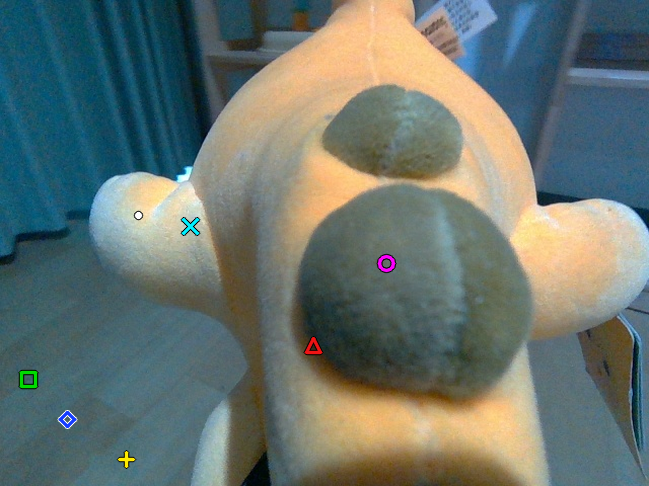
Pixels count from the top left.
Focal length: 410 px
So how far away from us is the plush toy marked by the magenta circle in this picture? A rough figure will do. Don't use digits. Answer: Forty-eight millimetres
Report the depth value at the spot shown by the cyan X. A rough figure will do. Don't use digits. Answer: One hundred ten millimetres
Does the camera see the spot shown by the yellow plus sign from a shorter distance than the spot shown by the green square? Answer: Yes
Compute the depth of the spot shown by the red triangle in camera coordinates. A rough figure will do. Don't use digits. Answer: Fifty-four millimetres
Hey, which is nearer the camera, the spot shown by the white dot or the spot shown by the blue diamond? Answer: The spot shown by the white dot
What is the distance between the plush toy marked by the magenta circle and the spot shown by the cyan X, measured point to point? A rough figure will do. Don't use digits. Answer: Seventy-six millimetres
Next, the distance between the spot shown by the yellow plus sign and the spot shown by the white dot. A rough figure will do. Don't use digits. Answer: Six hundred seventy-nine millimetres
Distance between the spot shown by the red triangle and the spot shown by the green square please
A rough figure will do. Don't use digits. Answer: Nine hundred thirty-six millimetres
